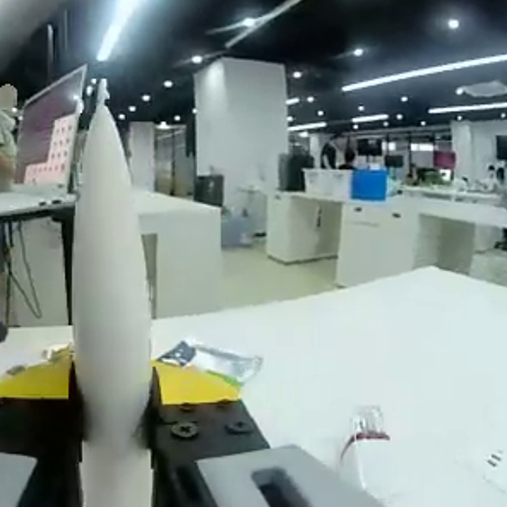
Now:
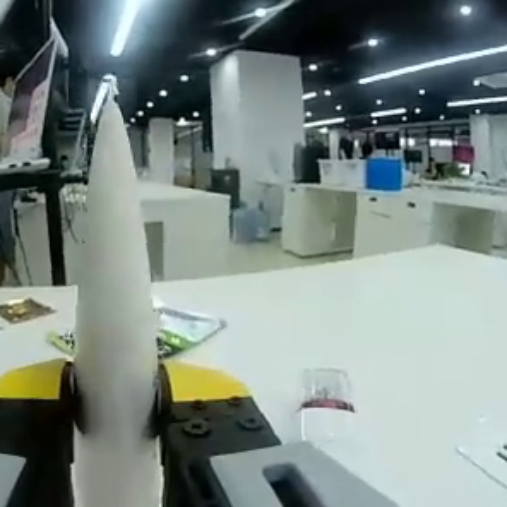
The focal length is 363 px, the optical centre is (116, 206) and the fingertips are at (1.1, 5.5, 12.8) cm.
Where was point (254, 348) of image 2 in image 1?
[278, 383]
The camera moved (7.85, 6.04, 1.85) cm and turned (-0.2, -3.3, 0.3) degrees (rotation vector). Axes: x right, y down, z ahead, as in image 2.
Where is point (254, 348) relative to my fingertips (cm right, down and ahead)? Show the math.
In image 1: (278, 383)
Lens distortion: too large to triangulate
Depth ≈ 30.5 cm
Right of the camera ≈ 12.9 cm
Down from the camera ≈ 13.3 cm
Offset = (right, down, depth) − fingertips = (12.9, 13.3, 30.5) − (1.1, 5.5, 12.8) = (11.8, 7.8, 17.7) cm
Between the fingers? no
